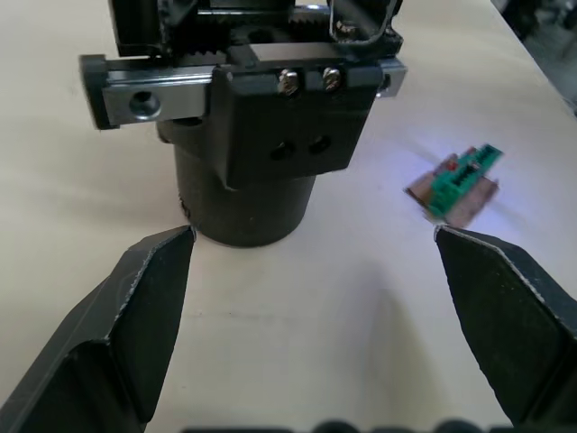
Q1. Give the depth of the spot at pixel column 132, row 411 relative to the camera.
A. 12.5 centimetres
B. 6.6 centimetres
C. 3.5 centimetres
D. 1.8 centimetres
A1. B. 6.6 centimetres

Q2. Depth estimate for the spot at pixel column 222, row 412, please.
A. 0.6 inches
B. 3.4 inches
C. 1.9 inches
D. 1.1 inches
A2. B. 3.4 inches

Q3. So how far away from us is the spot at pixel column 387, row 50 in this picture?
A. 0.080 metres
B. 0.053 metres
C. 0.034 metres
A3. A. 0.080 metres

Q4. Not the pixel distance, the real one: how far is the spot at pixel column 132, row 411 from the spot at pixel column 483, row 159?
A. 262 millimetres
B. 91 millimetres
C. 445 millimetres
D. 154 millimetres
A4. D. 154 millimetres

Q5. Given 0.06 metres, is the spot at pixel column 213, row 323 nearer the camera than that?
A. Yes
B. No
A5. B. No

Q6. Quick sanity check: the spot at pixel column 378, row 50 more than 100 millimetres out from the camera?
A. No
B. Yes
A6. A. No

